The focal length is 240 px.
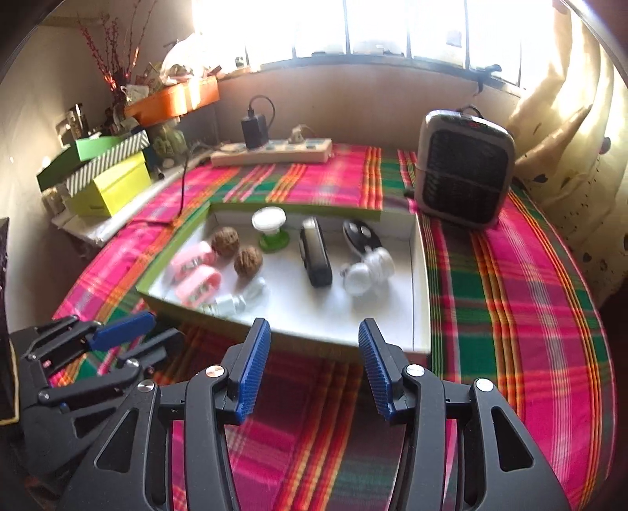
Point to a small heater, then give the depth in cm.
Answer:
(463, 173), 21.3 cm

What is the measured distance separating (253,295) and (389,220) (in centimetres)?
14.9

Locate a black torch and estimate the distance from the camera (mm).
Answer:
(314, 252), 203 mm

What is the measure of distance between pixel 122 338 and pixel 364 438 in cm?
17.7

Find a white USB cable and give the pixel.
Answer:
[240, 299]

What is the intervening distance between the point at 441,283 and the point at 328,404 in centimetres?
14.7

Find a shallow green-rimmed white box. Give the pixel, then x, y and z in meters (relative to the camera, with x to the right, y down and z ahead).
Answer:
[420, 275], at (0.086, 0.010, 0.179)

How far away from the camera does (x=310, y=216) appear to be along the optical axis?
252mm

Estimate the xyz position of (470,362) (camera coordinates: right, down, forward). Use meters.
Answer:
(0.122, 0.076, 0.145)

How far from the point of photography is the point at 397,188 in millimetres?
336

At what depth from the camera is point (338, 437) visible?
124mm

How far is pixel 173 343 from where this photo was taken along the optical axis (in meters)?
0.133

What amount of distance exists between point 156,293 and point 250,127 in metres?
0.367

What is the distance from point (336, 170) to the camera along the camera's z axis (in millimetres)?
387

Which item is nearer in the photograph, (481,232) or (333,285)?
(333,285)

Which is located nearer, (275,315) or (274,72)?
(275,315)

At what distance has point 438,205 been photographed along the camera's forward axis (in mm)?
252

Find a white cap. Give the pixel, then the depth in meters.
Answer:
(367, 271), 0.189 meters

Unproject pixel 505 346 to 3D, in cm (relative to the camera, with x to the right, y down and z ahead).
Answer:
(16.4, 7.0, 14.7)

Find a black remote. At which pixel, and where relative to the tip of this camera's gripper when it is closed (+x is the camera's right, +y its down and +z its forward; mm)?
(359,234), offset (43, -64, 93)

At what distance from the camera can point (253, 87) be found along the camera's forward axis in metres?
0.504

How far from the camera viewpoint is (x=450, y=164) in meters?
0.217

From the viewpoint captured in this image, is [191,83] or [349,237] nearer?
[349,237]
